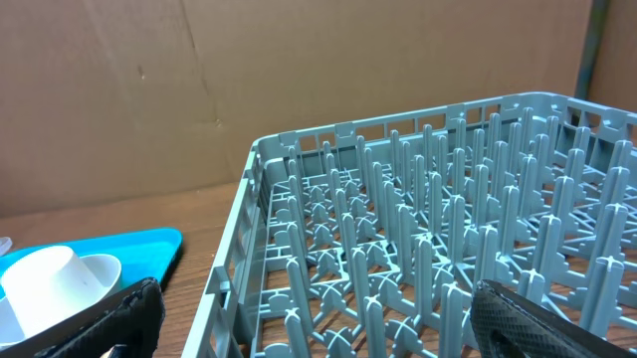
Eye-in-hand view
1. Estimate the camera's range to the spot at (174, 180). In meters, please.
About 0.639 meters
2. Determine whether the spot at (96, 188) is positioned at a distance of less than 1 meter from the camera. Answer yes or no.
Yes
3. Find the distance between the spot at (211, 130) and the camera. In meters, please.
About 0.599 meters
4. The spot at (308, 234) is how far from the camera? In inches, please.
About 16.6 inches
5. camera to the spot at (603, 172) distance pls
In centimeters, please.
About 45.1 centimeters
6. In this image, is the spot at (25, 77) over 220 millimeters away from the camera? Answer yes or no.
Yes
